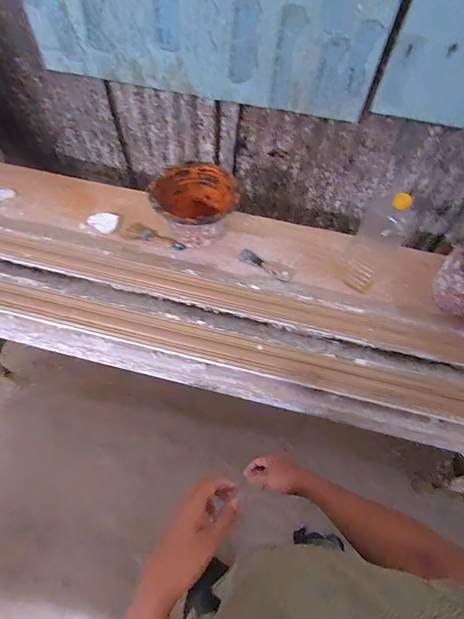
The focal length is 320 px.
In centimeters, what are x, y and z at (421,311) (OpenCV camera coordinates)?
(56.7, 0.7, 96.0)

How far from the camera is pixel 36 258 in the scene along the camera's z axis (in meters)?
0.885

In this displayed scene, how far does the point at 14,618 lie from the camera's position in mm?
1100

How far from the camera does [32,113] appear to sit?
4.842 feet

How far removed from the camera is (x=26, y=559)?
3.959 ft

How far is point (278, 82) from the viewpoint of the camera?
1.108 meters

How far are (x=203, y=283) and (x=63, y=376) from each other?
3.679 feet

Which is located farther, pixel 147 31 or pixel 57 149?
pixel 57 149

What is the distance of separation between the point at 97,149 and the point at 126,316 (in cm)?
119.0

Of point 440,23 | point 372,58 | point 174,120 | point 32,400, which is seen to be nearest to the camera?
point 440,23

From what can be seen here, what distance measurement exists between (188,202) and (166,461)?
1301mm

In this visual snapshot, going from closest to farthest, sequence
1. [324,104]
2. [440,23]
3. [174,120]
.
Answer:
[440,23] < [324,104] < [174,120]

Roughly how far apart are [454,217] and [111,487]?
6.447 ft

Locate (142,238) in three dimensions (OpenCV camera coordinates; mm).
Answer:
(-279, -222, 1005)

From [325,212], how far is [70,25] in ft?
3.948

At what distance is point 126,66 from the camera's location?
1186mm

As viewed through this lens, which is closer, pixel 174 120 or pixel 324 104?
pixel 324 104

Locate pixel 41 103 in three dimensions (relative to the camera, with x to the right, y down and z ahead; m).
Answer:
(-0.849, -0.915, 1.430)

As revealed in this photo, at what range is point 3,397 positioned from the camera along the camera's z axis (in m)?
1.507

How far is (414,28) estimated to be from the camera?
920mm

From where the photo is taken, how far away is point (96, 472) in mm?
1487

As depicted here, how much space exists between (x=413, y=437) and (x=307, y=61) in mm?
1160

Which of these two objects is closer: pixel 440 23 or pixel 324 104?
pixel 440 23
